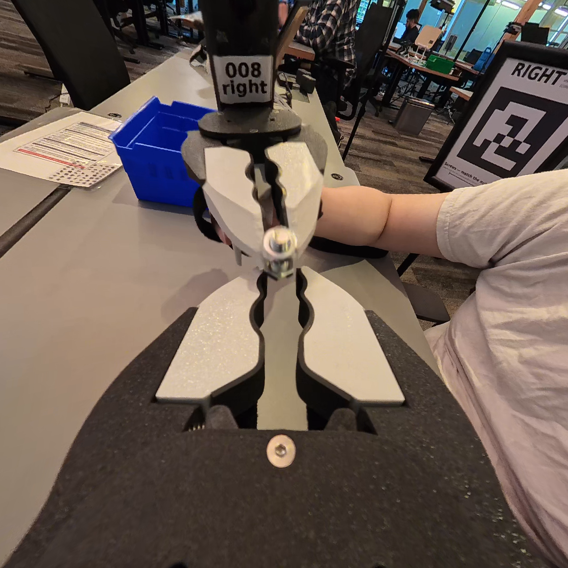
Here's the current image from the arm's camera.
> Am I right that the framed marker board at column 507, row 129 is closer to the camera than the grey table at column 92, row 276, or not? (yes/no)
No.
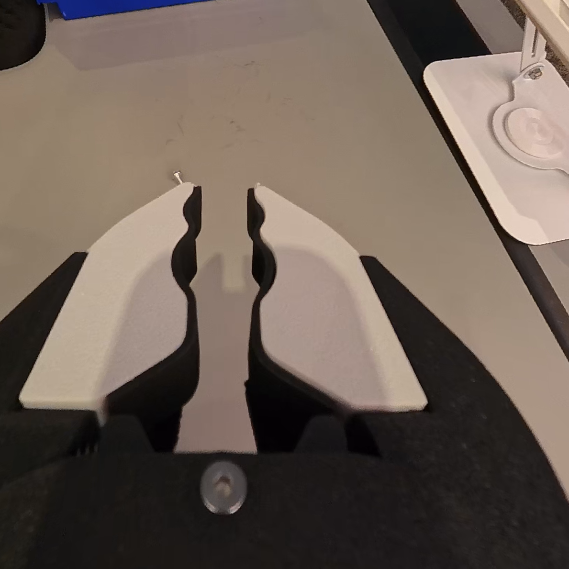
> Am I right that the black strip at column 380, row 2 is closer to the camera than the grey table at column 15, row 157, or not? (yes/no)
No.
